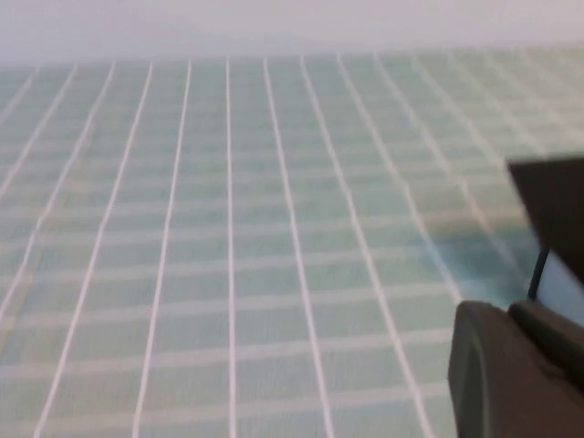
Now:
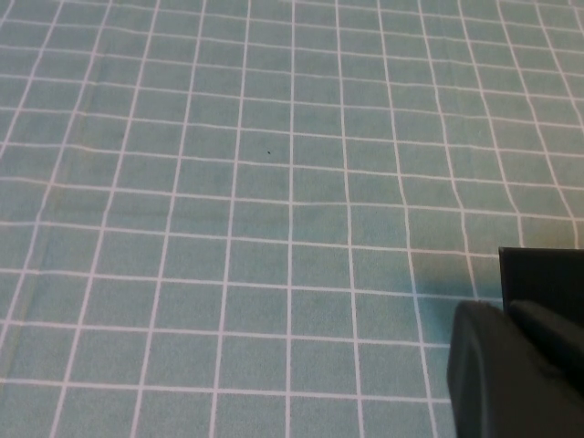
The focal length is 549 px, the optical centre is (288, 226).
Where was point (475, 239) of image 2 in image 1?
[483, 198]
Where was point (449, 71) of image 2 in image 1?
[419, 97]
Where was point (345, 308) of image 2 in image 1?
[362, 268]
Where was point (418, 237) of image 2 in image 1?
[423, 206]
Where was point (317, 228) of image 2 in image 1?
[318, 213]
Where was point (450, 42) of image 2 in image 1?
[414, 80]
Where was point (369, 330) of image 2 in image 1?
[391, 281]
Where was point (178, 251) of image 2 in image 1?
[178, 248]
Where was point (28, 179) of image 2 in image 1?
[22, 216]
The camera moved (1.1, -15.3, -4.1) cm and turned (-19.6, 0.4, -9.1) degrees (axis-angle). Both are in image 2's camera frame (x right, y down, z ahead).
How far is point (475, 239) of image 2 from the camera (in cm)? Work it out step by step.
Same point in image 1: (483, 198)
Lens distortion: small
Corrected for the turn = (483, 198) rotated by (19.6, -0.4, 9.1) degrees = (510, 34)
Shift in y = 34 - 239 = -205 px
Pixels from centre = 34 - 226 = -192 px
Depth = (focal length * move down - pixels from centre * move ahead) / shift = (549 * (-15.3) - (-192) * (-4.1)) / (-205) = (-8399.7 - 787.2) / (-205) = -9186.9 / (-205) = 44.8 cm
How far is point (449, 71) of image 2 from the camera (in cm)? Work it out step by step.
Same point in image 1: (419, 97)
Lens distortion: small
Corrected for the turn = (419, 97) rotated by (19.6, -0.4, 9.1) degrees = (472, -99)
Shift in y = -99 - 71 = -170 px
Pixels from centre = -99 - 226 = -325 px
Depth = (focal length * move down - pixels from centre * move ahead) / shift = (549 * (-15.3) - (-325) * (-4.1)) / (-170) = (-8399.7 - 1332.5) / (-170) = -9732.2 / (-170) = 57.2 cm
